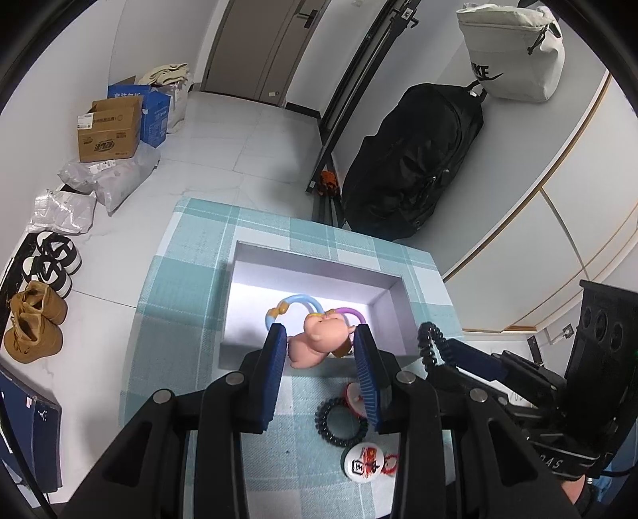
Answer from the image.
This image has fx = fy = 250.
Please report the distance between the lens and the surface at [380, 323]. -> 11.2 in
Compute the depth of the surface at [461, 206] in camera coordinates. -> 18.8 in
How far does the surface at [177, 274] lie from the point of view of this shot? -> 8.9 in
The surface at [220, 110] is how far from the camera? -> 59.4 in
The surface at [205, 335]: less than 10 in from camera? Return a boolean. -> True
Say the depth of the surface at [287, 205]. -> 42.5 in
